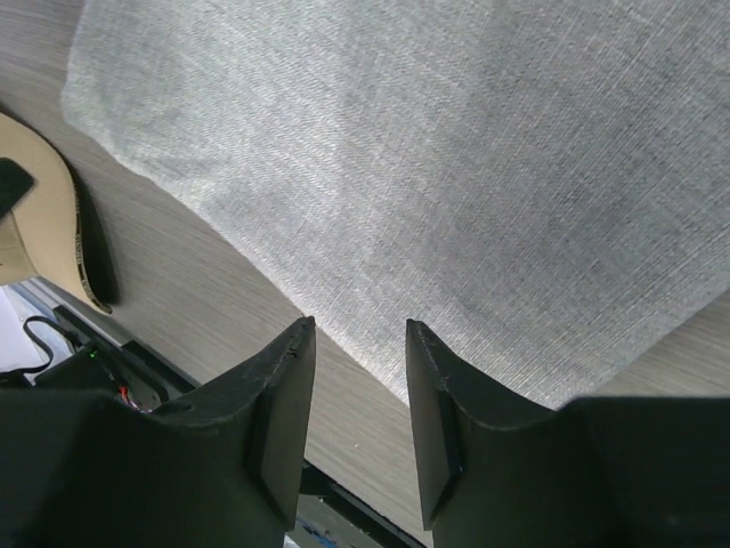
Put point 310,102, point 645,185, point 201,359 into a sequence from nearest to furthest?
1. point 645,185
2. point 310,102
3. point 201,359

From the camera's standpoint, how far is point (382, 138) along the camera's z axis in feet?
0.50

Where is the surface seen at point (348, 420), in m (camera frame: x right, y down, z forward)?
(-0.011, 0.087, 0.262)

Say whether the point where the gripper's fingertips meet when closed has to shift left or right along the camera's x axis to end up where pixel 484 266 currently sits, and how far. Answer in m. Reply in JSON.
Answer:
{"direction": "right", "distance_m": 0.043}

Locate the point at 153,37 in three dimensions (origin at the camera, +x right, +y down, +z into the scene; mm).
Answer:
(-97, -107, 201)

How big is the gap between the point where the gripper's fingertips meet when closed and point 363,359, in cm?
4.2

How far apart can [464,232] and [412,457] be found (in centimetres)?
14.6

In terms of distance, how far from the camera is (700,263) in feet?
0.38

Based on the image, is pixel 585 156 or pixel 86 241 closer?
pixel 585 156

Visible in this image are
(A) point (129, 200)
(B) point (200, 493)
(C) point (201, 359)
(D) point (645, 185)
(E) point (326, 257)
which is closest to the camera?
(B) point (200, 493)

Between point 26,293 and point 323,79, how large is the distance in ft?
1.99

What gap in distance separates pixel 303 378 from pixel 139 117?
0.606ft

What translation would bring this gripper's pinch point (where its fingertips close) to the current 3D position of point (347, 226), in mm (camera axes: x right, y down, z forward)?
(-5, -37, 30)

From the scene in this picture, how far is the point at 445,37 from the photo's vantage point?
0.411ft

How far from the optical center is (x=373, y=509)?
30.2 cm

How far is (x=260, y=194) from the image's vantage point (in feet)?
0.66

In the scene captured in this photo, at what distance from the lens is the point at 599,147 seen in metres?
0.12

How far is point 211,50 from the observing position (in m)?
0.18

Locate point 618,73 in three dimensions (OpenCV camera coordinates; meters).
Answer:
(0.061, -0.048, 0.107)

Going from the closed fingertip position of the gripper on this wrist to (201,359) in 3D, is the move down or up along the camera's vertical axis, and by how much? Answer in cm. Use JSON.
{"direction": "down", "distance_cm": 4.9}

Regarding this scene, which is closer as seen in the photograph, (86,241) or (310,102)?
(310,102)

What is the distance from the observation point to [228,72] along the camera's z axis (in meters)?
0.18

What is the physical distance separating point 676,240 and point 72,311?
560 mm

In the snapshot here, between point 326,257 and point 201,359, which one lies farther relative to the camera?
point 201,359

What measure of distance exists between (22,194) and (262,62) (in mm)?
109

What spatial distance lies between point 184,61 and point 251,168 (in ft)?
0.18

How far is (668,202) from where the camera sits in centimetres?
11.4
